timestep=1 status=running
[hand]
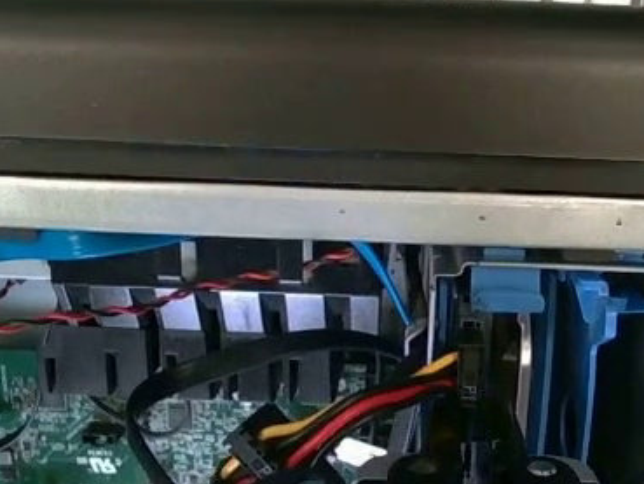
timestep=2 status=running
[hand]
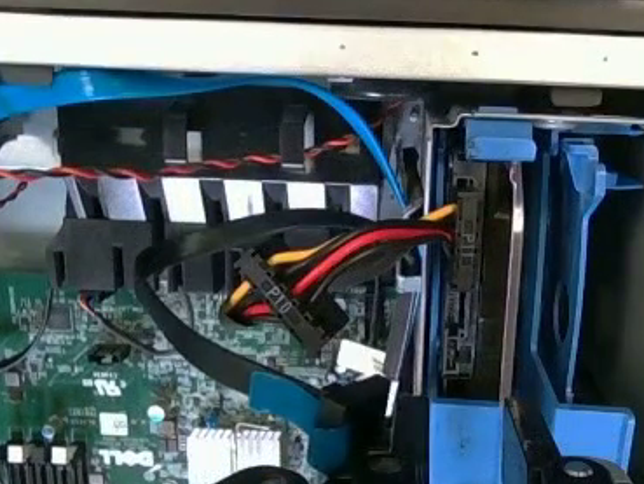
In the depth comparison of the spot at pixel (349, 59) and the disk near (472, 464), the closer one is the spot at pixel (349, 59).
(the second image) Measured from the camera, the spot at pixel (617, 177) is 191 millimetres away.
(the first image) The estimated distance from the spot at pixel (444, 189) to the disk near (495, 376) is 53 millimetres.
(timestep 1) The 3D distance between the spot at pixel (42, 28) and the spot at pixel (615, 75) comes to 112 millimetres.
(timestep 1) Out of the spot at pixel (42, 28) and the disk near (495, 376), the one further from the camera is the disk near (495, 376).
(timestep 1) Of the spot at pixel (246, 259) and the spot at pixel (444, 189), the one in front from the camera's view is the spot at pixel (444, 189).
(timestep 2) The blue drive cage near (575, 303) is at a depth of 192 millimetres.
